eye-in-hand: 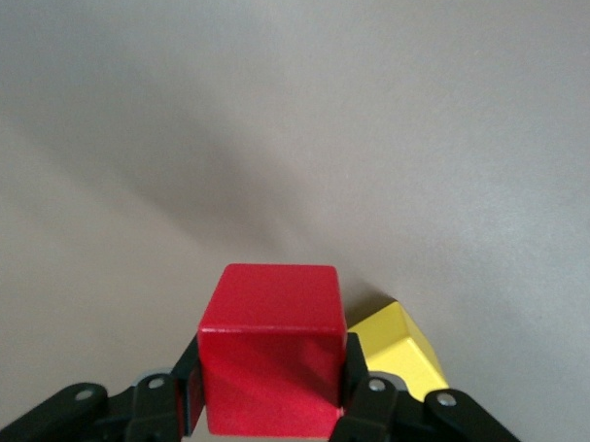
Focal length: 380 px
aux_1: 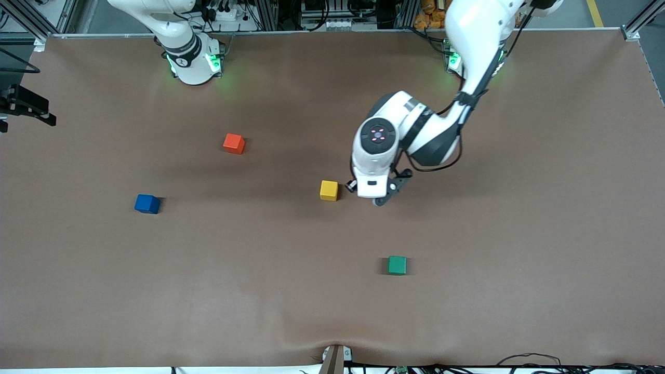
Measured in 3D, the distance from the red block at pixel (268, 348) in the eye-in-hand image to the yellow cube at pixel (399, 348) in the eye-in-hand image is 14 cm.
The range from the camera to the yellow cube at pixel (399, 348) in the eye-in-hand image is 23 cm.
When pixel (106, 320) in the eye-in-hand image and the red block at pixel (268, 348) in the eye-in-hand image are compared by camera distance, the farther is pixel (106, 320) in the eye-in-hand image.
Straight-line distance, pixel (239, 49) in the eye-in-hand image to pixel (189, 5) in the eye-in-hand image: 4 cm.
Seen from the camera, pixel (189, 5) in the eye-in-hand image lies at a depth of 25 cm.
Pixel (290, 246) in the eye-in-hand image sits 28 cm from the camera.
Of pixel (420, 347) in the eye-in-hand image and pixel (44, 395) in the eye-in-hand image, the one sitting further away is pixel (44, 395) in the eye-in-hand image.
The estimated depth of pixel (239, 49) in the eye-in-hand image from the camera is 25 cm.
